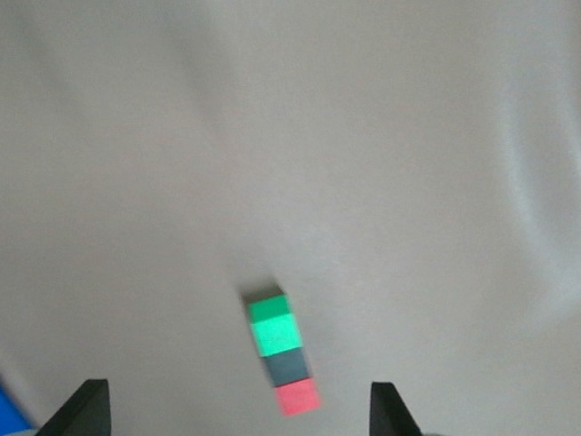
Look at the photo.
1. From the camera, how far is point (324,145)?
approximately 14.1 inches
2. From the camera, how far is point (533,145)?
approximately 15.2 inches
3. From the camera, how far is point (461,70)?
approximately 14.1 inches
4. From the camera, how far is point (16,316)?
approximately 14.2 inches
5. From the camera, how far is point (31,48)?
approximately 12.0 inches
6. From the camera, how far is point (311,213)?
approximately 14.8 inches
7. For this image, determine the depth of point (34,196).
approximately 13.1 inches
